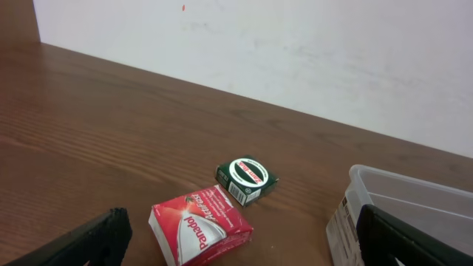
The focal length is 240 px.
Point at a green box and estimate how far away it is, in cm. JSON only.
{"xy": [244, 176], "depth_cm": 32.5}
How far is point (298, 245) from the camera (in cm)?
28.7
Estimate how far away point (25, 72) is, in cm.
45.9
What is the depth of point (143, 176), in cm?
31.8
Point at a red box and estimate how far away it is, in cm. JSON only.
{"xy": [201, 227], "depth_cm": 23.1}
